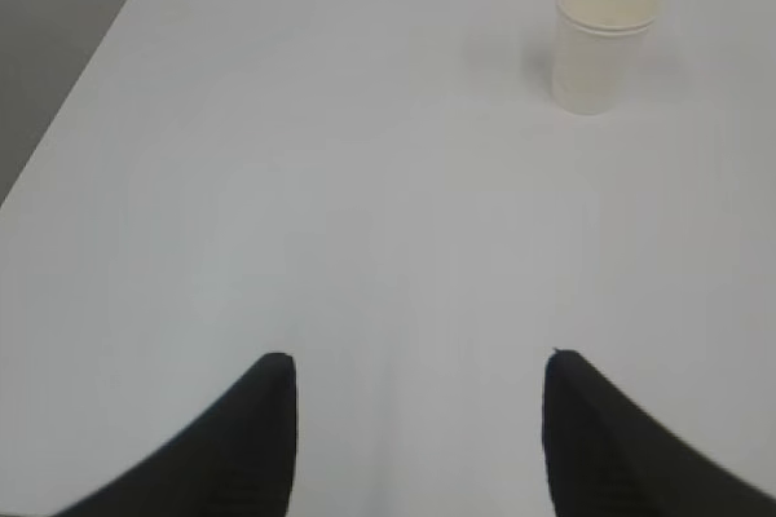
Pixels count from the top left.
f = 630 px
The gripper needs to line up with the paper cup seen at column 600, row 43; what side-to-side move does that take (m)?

0.133 m to the right, approximately.

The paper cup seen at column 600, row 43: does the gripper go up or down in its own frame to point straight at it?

Move up.

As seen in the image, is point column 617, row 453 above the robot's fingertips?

No.

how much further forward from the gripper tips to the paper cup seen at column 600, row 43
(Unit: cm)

About 37.7 cm, forward only.

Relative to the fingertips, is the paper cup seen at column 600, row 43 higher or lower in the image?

The paper cup seen at column 600, row 43 is higher in the image.

